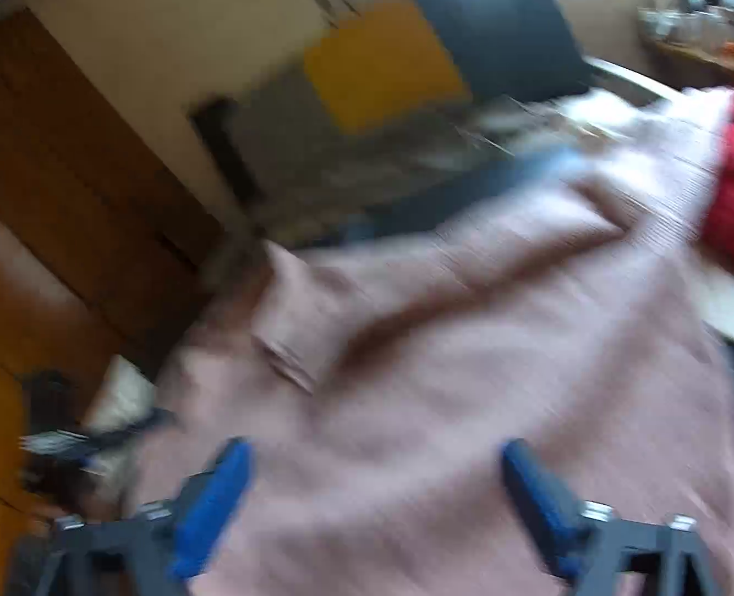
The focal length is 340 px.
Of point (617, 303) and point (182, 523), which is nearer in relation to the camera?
point (182, 523)

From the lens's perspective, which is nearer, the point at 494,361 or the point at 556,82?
the point at 494,361

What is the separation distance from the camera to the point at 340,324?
1.019 ft

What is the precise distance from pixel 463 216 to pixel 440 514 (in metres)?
0.32

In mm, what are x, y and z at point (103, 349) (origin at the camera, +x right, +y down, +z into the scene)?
(-933, 145, 915)

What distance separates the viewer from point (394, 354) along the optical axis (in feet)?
0.81

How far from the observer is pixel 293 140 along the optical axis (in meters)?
0.97

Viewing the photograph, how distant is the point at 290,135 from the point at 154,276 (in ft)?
2.48

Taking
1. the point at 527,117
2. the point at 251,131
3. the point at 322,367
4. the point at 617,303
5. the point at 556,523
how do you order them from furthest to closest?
the point at 251,131, the point at 527,117, the point at 322,367, the point at 617,303, the point at 556,523

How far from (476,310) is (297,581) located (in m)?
0.22

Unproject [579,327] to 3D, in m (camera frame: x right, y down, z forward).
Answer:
(0.125, 0.014, 0.170)

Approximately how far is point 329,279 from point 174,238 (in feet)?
4.01

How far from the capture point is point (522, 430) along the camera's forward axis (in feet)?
0.51

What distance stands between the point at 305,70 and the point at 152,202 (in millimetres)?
874

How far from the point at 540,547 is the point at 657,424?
0.371 feet

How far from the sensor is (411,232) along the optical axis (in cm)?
40.7

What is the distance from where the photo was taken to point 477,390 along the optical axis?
185 millimetres

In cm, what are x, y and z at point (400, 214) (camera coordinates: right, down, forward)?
(4.5, -11.6, 45.8)

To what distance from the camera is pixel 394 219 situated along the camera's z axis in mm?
457

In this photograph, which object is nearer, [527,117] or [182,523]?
[182,523]

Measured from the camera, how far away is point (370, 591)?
0.13 metres

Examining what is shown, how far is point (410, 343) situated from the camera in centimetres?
24.5

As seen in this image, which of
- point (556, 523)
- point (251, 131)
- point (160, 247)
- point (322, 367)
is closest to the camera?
point (556, 523)
